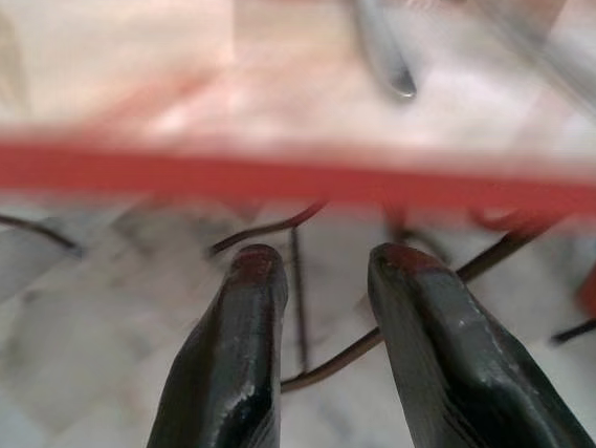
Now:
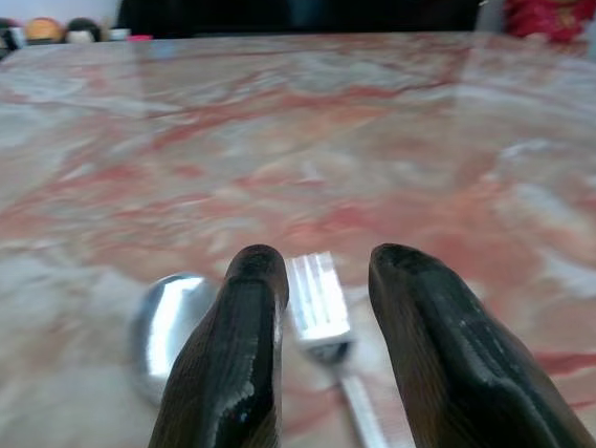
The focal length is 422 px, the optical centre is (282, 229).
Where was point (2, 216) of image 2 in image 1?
out of view
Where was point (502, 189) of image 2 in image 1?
out of view
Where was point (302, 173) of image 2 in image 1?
out of view
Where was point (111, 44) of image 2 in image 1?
out of view
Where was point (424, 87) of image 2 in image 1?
out of view
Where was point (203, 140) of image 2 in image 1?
out of view
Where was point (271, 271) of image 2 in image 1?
on the gripper
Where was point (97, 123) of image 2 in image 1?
out of view
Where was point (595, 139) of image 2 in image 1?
out of view
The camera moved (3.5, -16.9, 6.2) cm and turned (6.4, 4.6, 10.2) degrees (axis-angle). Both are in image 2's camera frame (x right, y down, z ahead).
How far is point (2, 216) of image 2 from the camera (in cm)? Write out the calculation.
In image 1: out of view, so can't triangulate
Estimated depth ~ 27.1 cm
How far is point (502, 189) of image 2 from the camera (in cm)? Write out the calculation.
In image 1: out of view, so can't triangulate
Estimated depth ~ 30.4 cm
